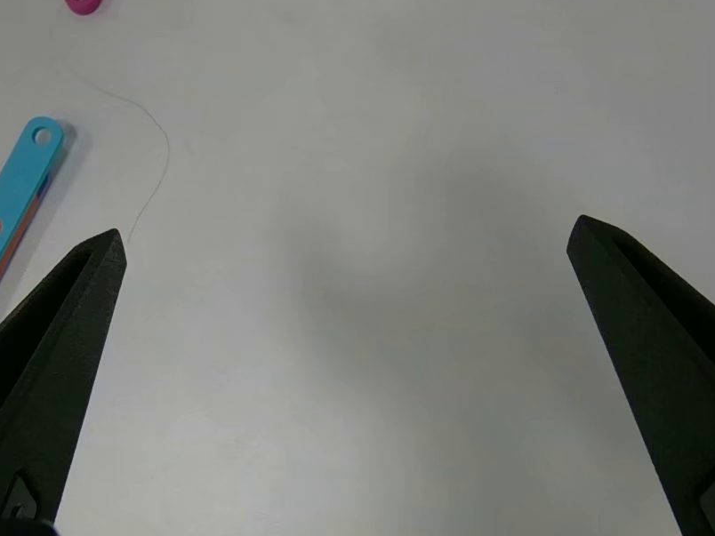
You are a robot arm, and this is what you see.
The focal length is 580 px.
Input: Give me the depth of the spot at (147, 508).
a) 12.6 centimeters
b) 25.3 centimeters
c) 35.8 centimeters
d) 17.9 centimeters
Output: b
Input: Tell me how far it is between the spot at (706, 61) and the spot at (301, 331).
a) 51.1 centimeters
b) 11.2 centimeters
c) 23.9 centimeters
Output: c
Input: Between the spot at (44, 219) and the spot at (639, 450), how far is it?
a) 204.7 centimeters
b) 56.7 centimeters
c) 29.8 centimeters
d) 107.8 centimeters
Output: c
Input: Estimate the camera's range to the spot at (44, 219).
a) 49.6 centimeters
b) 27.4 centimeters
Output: b
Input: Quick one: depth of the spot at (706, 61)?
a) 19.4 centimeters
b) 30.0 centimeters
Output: b
